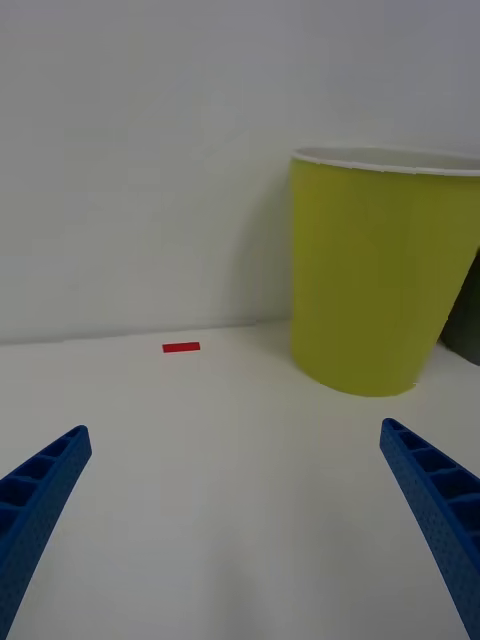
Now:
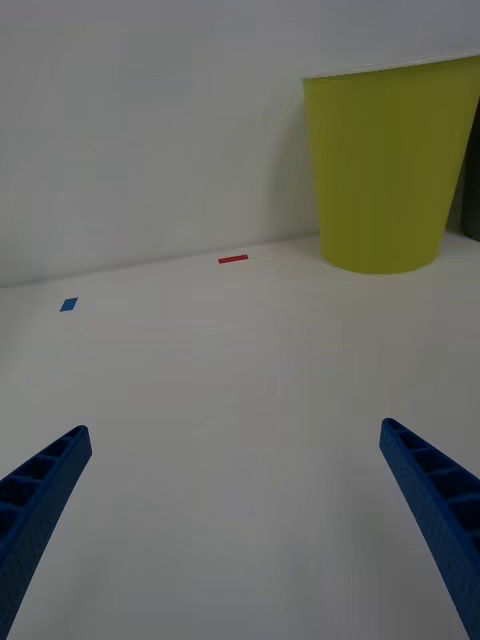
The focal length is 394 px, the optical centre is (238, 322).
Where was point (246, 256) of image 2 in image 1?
[197, 345]
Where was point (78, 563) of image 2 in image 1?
out of view
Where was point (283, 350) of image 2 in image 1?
[245, 531]
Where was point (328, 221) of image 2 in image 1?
[303, 324]
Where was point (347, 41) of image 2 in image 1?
[339, 119]
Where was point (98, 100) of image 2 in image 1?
[22, 136]
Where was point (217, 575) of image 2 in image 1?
out of view
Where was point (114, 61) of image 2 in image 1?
[50, 92]
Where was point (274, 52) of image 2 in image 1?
[255, 116]
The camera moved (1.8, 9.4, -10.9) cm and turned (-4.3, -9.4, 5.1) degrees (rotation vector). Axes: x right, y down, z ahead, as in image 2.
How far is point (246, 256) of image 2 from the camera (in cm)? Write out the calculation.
Same point in image 1: (197, 345)
Lens distortion: small
With the camera's turn undone = (197, 345) rotated by (4.3, 9.4, -5.1) degrees = (263, 316)
Disparity in y = 316 - 256 = 60 px
Pixels from centre = 316 - 322 = -6 px
Depth = (focal length · move down - pixels from centre · move ahead) / disparity = (394 · 9.4 - (-6) · (-10.9)) / 60 = (3703.6 - 65.4) / 60 = 3638.2 / 60 = 60.6 cm
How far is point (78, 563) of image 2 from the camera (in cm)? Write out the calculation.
Same point in image 1: out of view, so can't triangulate
Depth ≈ 21.9 cm
